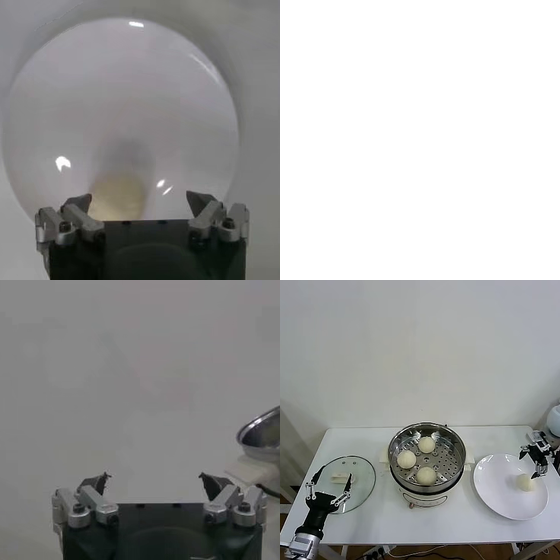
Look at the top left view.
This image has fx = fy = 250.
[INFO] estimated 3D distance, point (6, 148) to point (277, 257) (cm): 43.4
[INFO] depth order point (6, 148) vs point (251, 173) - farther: point (251, 173)
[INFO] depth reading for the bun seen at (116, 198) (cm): 35.3
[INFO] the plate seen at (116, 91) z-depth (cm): 34.9
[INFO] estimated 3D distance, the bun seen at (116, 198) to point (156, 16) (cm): 26.1
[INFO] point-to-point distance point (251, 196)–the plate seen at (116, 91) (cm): 25.5
